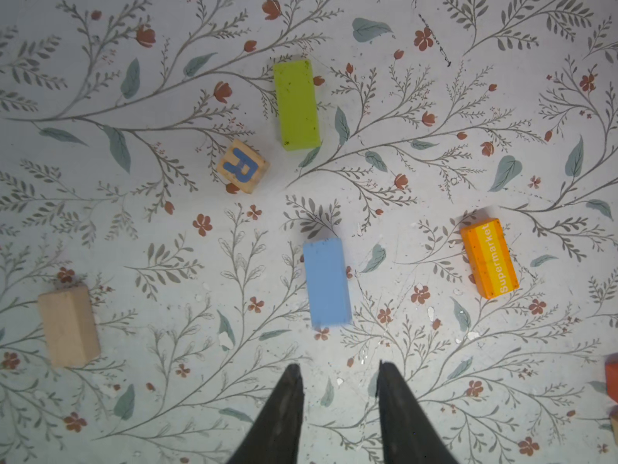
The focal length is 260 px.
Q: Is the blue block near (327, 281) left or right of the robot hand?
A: Left, judging by the image.
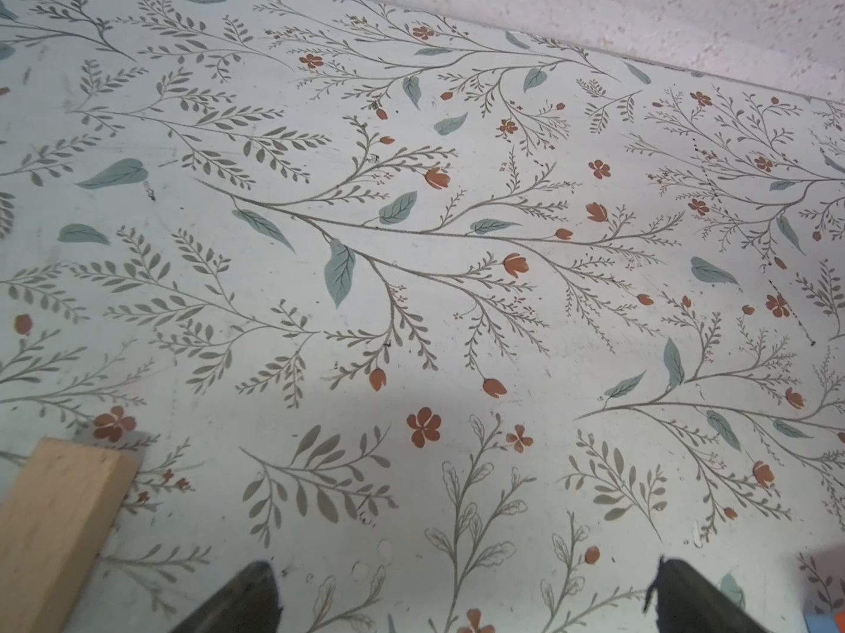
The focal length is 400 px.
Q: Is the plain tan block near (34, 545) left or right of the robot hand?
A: Left, judging by the image.
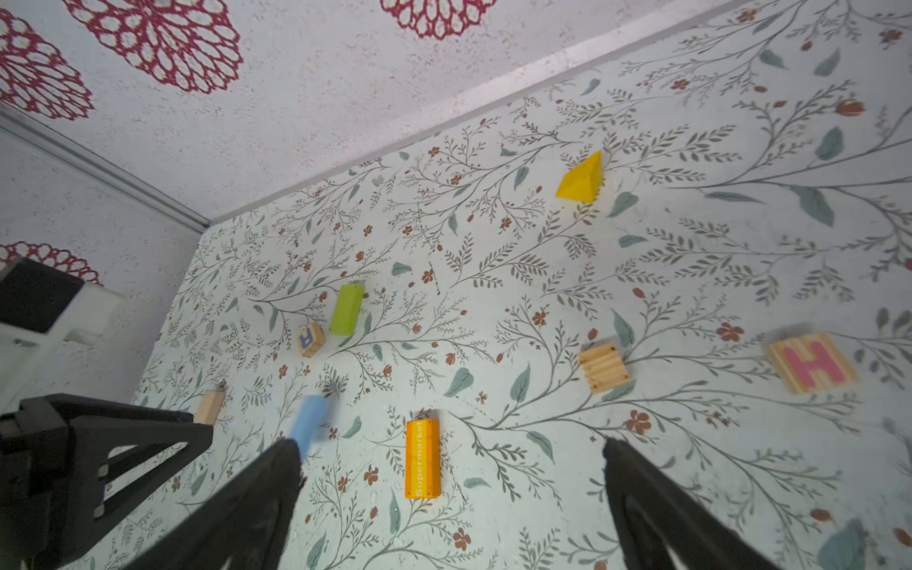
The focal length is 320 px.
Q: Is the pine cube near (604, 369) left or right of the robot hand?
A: Right, judging by the image.
